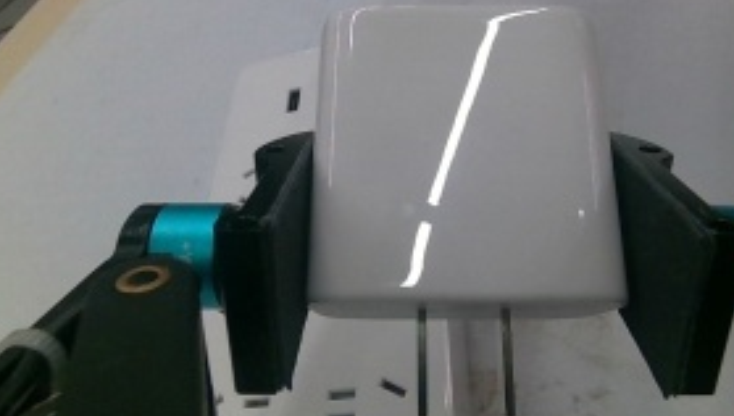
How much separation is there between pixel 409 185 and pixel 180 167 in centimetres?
21.8

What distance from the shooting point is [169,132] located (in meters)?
0.293

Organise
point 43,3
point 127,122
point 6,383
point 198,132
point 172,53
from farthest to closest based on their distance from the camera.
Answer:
point 43,3, point 172,53, point 127,122, point 198,132, point 6,383

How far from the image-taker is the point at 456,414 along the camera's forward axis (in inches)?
5.94

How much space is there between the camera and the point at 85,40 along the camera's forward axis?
0.370 m

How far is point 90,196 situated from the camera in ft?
0.930

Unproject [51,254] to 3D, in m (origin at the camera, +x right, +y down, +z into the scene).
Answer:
(-0.142, 0.020, 0.269)

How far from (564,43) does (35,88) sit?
1.181 feet

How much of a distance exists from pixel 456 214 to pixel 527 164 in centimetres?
1.2

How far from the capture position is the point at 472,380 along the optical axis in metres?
0.180

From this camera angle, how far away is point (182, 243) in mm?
76

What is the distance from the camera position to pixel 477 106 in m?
0.081

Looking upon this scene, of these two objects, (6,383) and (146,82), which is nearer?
(6,383)

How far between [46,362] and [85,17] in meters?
0.382

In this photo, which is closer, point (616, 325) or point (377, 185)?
point (377, 185)

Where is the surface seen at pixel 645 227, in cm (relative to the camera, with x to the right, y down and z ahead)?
(3.7, 0.3, 7.3)

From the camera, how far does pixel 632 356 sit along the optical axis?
0.552ft
